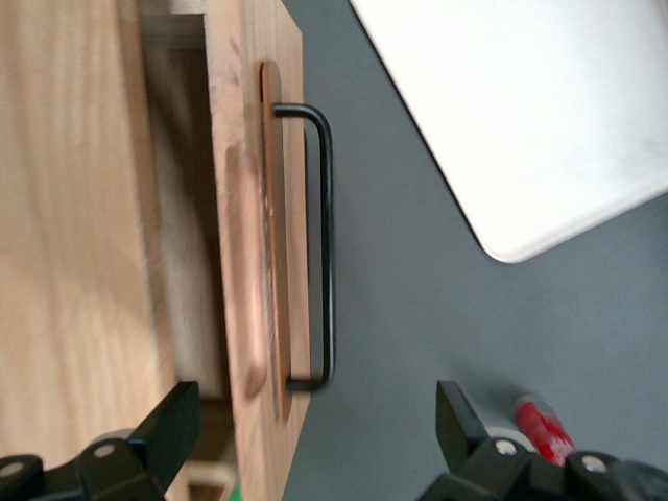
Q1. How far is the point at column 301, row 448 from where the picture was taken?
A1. Approximately 57.9 centimetres.

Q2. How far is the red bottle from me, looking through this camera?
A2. Its depth is about 48.7 centimetres.

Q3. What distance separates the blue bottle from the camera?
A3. I can't tell, because I don't see any blue bottle.

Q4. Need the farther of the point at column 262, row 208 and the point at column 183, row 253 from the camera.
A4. That's the point at column 183, row 253.

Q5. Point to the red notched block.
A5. I can't spot any red notched block.

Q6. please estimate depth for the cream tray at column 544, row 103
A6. Somewhere near 44.1 centimetres.

